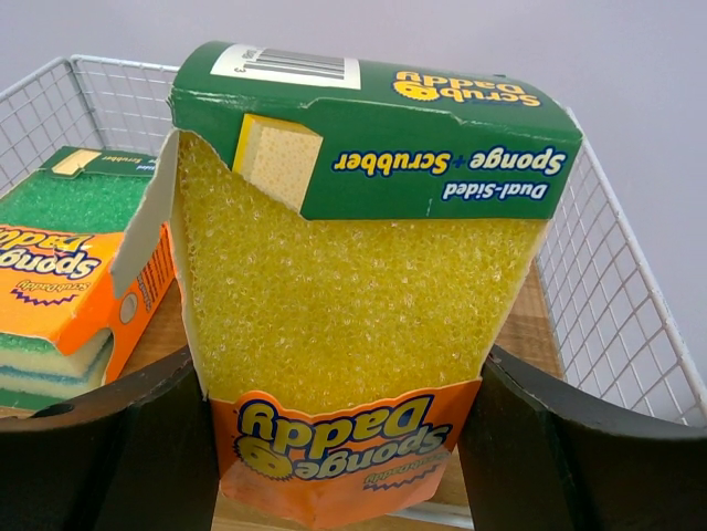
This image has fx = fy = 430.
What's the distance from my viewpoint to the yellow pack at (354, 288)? 8.1 centimetres
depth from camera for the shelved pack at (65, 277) 16.3 centimetres
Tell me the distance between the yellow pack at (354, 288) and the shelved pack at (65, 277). 13.7 centimetres
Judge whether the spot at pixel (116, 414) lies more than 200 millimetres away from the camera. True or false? false
